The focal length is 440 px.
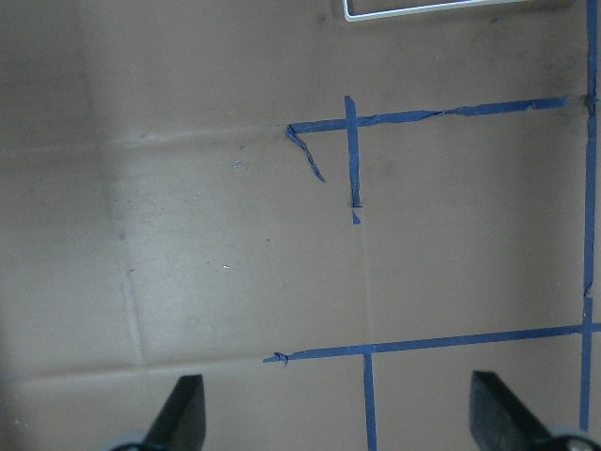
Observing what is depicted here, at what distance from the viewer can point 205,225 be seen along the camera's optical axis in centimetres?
45.2

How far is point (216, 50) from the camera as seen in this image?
1.384ft

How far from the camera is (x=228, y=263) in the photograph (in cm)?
46.0

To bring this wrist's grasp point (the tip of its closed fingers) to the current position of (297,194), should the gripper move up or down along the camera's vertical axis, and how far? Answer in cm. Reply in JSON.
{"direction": "up", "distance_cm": 9.0}

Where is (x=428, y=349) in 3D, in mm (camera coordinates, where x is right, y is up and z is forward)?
(138, -135, 476)

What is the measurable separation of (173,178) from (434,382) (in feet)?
1.172

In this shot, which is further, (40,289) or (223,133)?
(40,289)

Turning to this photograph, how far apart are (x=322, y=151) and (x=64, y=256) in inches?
11.46

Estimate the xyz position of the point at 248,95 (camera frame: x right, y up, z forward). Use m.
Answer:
(-0.053, 0.128, 0.429)

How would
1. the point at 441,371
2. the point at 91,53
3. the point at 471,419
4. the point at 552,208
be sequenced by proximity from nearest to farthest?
the point at 471,419, the point at 91,53, the point at 552,208, the point at 441,371

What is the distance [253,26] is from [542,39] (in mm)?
280

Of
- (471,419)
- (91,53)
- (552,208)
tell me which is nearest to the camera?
(471,419)

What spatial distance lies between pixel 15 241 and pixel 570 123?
1.903ft

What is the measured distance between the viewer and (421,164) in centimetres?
44.2

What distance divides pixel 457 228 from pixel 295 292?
18.2 centimetres

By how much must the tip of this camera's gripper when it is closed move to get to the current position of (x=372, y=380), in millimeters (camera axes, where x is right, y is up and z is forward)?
(65, -113, 322)

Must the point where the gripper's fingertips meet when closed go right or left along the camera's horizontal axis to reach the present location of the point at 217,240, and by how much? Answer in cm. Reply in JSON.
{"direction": "left", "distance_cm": 10.0}

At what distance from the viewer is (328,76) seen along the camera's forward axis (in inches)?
16.79

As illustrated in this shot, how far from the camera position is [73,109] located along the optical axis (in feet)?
1.414

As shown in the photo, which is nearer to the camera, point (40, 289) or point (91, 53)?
point (91, 53)

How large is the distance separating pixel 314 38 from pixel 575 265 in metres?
0.357

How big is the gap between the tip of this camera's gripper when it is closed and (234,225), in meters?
0.309

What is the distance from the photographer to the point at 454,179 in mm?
445

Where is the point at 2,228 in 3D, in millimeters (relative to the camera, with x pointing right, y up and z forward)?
(-312, -3, 452)

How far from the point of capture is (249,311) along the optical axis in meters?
0.469

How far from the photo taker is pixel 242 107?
0.432m
